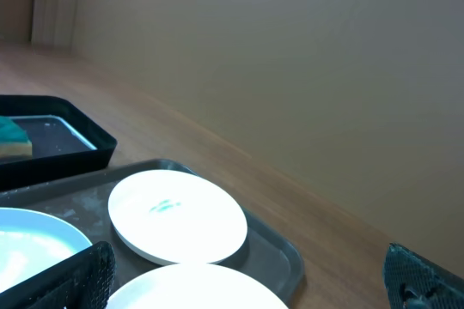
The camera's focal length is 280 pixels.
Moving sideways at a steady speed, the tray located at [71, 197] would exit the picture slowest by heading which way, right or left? Right.
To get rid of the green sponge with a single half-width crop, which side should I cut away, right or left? Left.
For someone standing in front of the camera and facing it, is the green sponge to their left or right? Right.
